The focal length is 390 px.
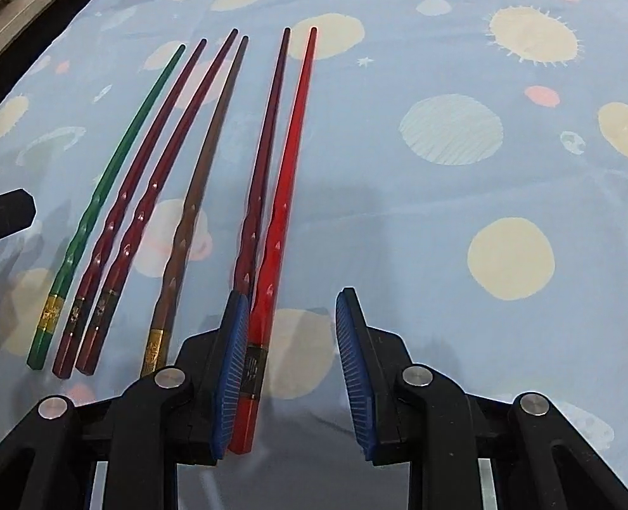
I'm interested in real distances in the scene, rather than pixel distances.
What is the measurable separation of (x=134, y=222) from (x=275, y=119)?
90 mm

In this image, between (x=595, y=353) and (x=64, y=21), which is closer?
(x=595, y=353)

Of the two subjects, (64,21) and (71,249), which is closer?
(71,249)

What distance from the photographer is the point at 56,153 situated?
9.05 inches

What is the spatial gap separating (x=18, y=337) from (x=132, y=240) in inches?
3.51

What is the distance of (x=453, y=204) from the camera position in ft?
0.502

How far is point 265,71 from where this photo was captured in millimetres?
218

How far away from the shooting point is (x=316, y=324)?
14.2 cm

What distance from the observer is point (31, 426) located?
5.8 cm

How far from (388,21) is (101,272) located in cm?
22.9

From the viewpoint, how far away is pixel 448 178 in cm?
15.9

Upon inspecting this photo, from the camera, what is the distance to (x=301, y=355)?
0.138 m

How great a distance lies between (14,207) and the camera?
0.141 meters

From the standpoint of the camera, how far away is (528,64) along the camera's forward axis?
0.181 meters

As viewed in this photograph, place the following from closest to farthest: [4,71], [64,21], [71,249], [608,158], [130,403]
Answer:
[130,403] → [608,158] → [71,249] → [4,71] → [64,21]

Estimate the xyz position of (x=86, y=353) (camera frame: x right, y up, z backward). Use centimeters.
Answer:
(-9.9, -4.7, -15.0)

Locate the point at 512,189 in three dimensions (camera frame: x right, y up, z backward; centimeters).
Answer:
(8.5, 2.6, -15.0)

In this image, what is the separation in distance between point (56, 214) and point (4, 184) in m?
0.093

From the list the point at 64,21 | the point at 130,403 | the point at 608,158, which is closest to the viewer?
the point at 130,403

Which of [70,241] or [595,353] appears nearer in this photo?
[595,353]

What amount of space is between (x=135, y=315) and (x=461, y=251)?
137mm

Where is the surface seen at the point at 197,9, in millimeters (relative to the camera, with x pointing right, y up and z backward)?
(-102, 215, -287)

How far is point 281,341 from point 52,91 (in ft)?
1.055
